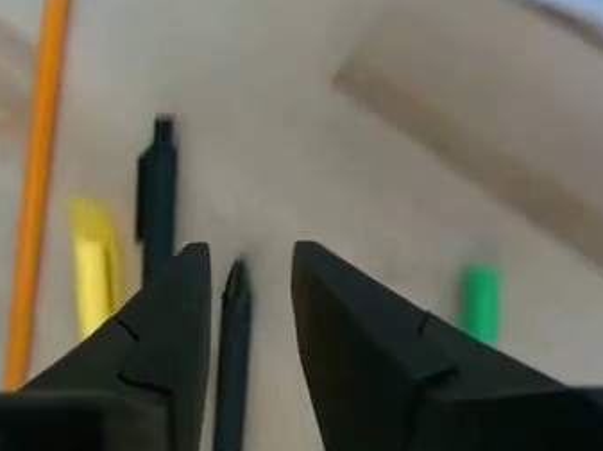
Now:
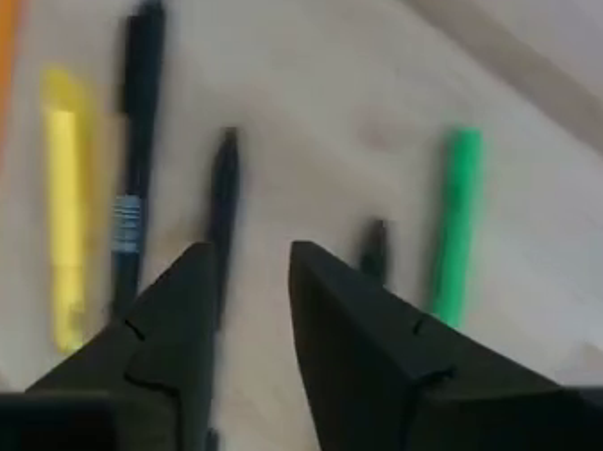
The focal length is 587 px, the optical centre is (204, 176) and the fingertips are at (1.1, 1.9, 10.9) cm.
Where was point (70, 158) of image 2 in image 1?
[94, 284]
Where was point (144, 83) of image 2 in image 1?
[156, 217]
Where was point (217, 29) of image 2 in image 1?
[226, 164]
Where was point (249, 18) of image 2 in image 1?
[256, 153]
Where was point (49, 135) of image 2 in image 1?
[76, 262]
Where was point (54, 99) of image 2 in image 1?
[81, 227]
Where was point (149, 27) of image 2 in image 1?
[160, 166]
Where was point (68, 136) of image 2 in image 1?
[93, 262]
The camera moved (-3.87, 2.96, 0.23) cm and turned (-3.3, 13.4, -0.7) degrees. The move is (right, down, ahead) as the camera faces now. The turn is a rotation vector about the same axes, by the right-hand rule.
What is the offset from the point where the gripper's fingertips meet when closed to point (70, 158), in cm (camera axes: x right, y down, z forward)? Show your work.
Match in image 1: (94, 284)
Lens distortion: small
Without the rotation = (94, 284) rotated by (3.3, -13.4, 0.7) degrees = (-57, 254)
Parallax in x = -57 - 70 = -127 px
Pixels from centre = -57 - 204 = -261 px
Depth = (focal length · move right - pixels from centre · move ahead) / parallax = (587 · (-3.87) - (-261) · 0.23) / (-127) = (-2271.69 - (-60.03)) / (-127) = -2211.66 / (-127) = 17.4 cm
Right of the camera = (x - centre x) · depth / focal length = (70 - 204) · 17.4 / 587 = -4.0 cm
Down from the camera = (y - centre y) · depth / focal length = (158 - 176) · 17.4 / 587 = -0.5 cm
From the fingertips = (right, down, depth) - fingertips = (-4.0, -0.5, 17.4) - (1.1, 1.9, 10.9) = (-5.1, -2.4, 6.5) cm
Would closing now pinch that exact spot? no
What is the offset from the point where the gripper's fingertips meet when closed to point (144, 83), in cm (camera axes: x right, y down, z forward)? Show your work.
Match in image 1: (156, 217)
Lens distortion: small
Without the rotation = (156, 217) rotated by (3.3, -13.4, 0.7) degrees = (12, 183)
Parallax in x = 12 - 144 = -132 px
Pixels from centre = 12 - 204 = -192 px
Depth = (focal length · move right - pixels from centre · move ahead) / parallax = (587 · (-3.87) - (-192) · 0.23) / (-132) = (-2271.69 - (-44.16)) / (-132) = -2227.53 / (-132) = 16.9 cm
Right of the camera = (x - centre x) · depth / focal length = (144 - 204) · 16.9 / 587 = -1.7 cm
Down from the camera = (y - centre y) · depth / focal length = (83 - 176) · 16.9 / 587 = -2.7 cm
From the fingertips = (right, down, depth) - fingertips = (-1.7, -2.7, 16.9) - (1.1, 1.9, 10.9) = (-2.8, -4.6, 6.0) cm
Would closing now pinch that exact spot? no
